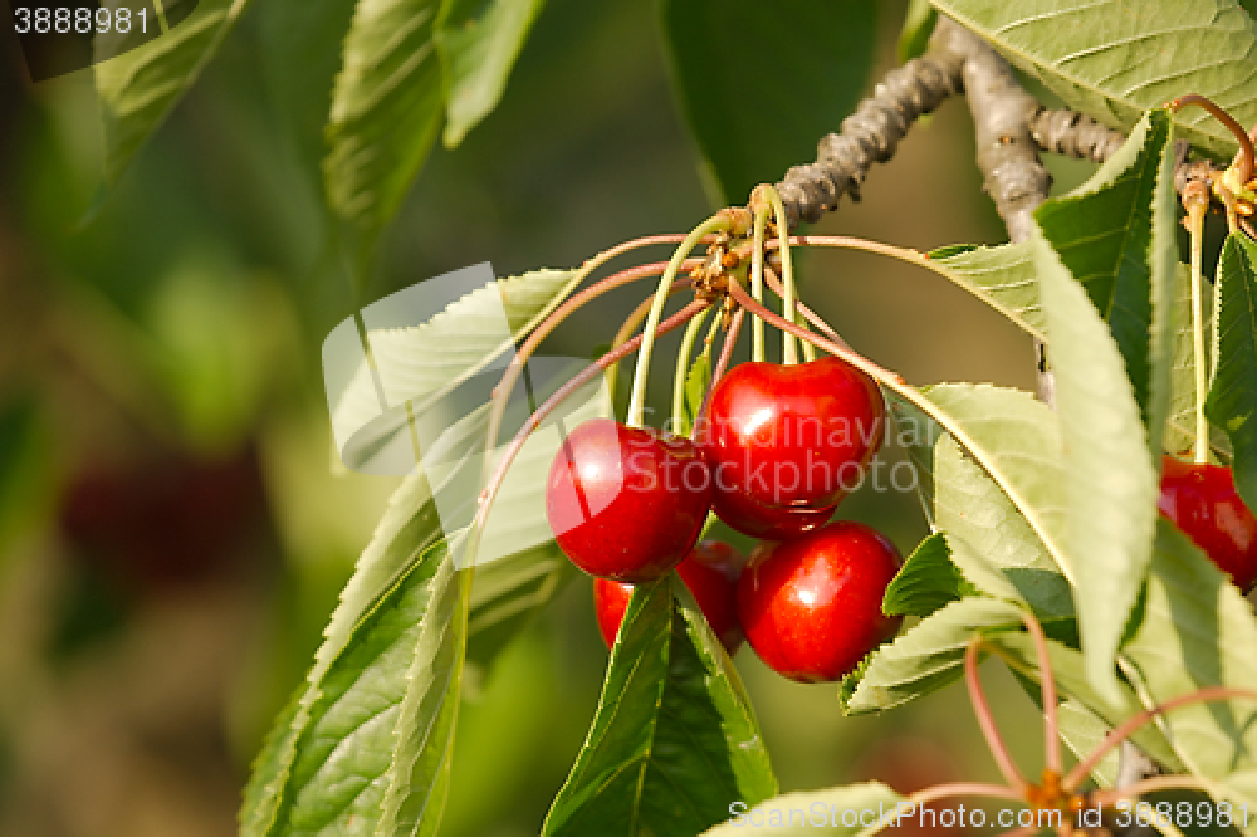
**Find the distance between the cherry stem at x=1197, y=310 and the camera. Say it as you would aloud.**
Nineteen centimetres.

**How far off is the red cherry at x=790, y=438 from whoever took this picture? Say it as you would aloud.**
Eighteen centimetres.

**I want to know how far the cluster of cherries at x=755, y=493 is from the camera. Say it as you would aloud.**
Nineteen centimetres.

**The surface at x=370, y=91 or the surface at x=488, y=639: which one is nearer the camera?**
The surface at x=370, y=91.

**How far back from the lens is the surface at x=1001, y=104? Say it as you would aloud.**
Twenty-five centimetres.

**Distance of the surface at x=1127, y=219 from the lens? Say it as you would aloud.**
Sixteen centimetres.

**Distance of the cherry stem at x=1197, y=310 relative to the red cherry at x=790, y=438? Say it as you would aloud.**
Six centimetres.

